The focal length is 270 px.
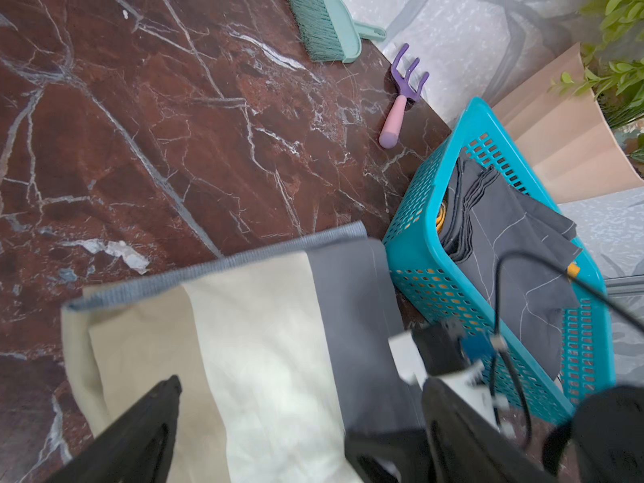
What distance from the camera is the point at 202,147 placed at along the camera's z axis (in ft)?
0.806

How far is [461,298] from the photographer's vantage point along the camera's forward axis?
268 mm

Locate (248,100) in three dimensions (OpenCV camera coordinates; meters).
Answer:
(-0.081, -0.144, 0.288)

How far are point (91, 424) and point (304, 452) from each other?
6.05 inches

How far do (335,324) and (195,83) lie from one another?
0.854 ft

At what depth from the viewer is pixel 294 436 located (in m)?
0.218

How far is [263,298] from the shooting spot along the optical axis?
0.757 feet

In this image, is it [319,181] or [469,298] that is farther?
[319,181]

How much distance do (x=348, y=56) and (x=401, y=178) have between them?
7.23 inches

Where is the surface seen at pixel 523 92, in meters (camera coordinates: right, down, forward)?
(0.290, -0.203, 0.419)

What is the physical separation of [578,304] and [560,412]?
0.197 metres

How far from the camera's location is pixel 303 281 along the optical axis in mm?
255

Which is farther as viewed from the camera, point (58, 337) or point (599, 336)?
point (599, 336)

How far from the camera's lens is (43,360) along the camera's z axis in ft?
0.501

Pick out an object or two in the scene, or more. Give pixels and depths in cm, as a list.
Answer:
- teal basket (415, 234): 26.2 cm
- pillowcase (256, 335): 21.9 cm

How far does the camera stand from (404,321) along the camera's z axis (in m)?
0.337

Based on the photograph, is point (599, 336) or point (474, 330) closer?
point (474, 330)

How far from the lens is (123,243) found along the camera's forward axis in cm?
19.1
